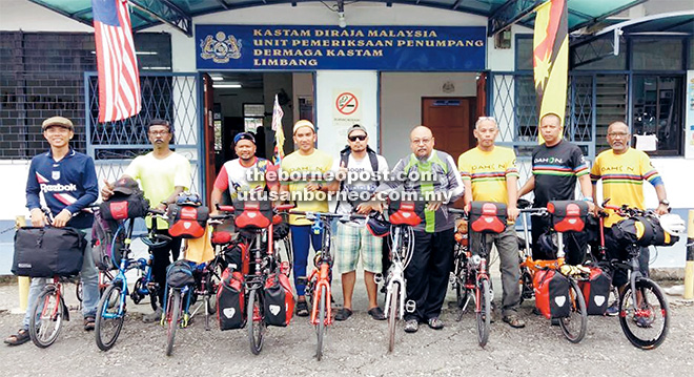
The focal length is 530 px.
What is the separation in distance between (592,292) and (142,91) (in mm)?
5969

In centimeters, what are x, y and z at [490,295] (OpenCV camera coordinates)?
(103, 77, 385)

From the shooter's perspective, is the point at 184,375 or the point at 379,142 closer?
the point at 184,375

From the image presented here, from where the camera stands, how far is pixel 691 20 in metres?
6.76

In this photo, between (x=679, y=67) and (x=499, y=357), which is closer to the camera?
(x=499, y=357)

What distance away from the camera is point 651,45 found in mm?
7500

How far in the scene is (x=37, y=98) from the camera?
7168 millimetres

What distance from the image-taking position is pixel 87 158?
166 inches

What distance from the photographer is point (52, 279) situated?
161 inches

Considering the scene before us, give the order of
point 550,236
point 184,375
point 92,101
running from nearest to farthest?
point 184,375
point 550,236
point 92,101

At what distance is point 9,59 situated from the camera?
23.3 ft

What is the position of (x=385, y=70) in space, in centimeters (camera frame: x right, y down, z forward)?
(52, -161, 731)

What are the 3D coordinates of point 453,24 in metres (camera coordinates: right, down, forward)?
(1.46, -2.24, 7.31)

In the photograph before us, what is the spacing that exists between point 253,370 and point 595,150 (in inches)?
238

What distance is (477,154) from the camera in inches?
170

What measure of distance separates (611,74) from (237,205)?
19.7ft

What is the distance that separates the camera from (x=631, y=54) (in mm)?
7457

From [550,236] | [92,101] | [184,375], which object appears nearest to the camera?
[184,375]

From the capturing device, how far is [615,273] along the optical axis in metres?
4.28

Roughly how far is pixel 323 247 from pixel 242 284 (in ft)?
2.12

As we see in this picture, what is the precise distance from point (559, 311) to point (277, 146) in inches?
98.2

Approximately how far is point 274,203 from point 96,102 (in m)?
4.26

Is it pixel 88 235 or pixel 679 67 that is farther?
pixel 679 67
